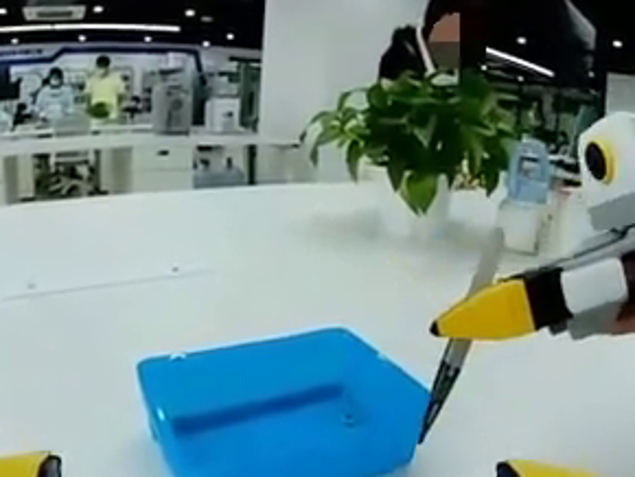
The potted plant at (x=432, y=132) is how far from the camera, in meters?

0.698 m.

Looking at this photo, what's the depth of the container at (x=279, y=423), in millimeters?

318 mm.

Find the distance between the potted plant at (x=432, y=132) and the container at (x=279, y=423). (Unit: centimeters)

52.8 cm.

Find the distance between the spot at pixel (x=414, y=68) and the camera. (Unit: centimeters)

151.2 cm.

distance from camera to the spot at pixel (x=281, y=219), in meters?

0.921 m.

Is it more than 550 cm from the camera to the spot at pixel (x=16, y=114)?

No.

